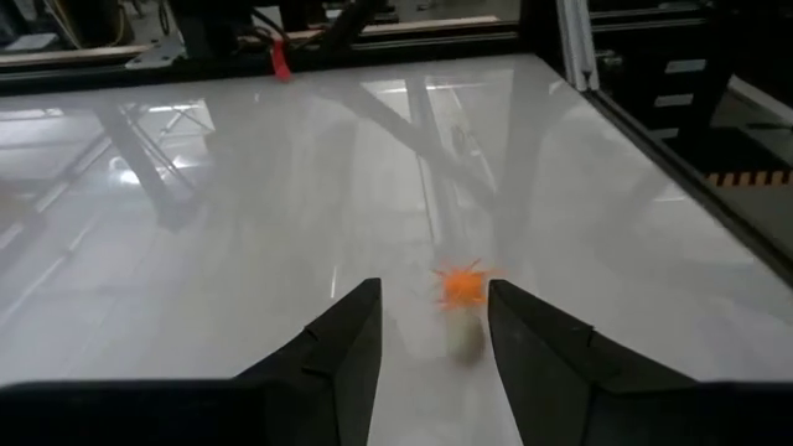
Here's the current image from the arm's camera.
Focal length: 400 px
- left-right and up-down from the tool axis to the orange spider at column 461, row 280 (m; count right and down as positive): [0.019, 0.034]
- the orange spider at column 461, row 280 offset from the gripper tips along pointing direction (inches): 3.0
